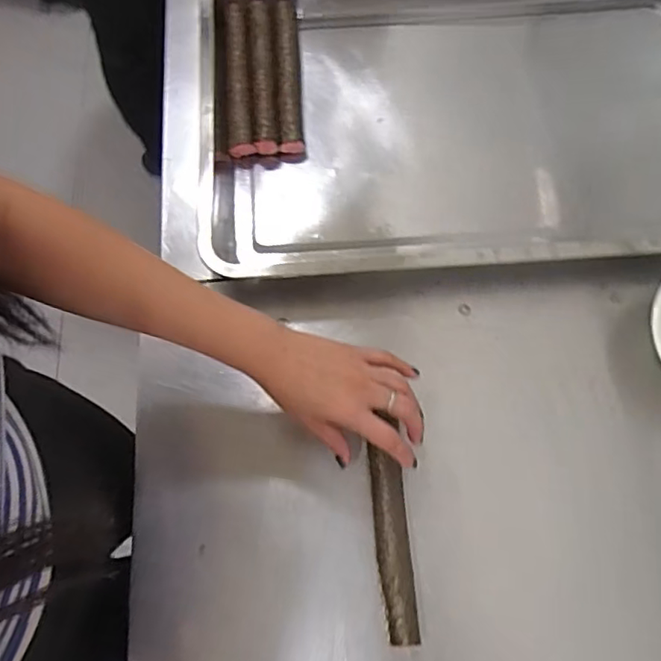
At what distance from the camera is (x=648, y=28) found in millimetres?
688

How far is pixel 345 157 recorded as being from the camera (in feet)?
2.084

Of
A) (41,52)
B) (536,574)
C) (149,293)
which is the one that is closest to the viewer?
(149,293)

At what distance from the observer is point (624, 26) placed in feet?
2.272

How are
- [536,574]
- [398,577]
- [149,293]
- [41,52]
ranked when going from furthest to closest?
[41,52]
[536,574]
[398,577]
[149,293]

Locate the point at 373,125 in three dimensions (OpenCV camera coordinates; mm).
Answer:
(47, -226, 639)

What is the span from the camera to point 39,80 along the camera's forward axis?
5.952 feet

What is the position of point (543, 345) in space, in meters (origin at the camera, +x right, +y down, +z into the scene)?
(0.201, 0.013, 0.567)

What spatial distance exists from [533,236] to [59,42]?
175.9 cm

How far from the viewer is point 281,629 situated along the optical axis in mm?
492

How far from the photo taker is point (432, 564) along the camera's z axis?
1.711 feet

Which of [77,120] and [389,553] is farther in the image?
[77,120]

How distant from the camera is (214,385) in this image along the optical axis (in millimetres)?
552

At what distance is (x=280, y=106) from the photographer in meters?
0.619

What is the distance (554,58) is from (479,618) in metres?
0.609

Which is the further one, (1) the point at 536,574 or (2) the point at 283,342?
(1) the point at 536,574

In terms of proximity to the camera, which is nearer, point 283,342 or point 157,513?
point 283,342

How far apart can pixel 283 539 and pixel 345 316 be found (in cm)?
21.1

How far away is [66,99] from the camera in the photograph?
185.0cm

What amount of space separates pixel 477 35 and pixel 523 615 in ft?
2.007

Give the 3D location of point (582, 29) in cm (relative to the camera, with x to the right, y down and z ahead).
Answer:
(30.0, -36.0, 69.4)

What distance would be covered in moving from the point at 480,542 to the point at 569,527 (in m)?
0.085

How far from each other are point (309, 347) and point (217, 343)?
7.4cm
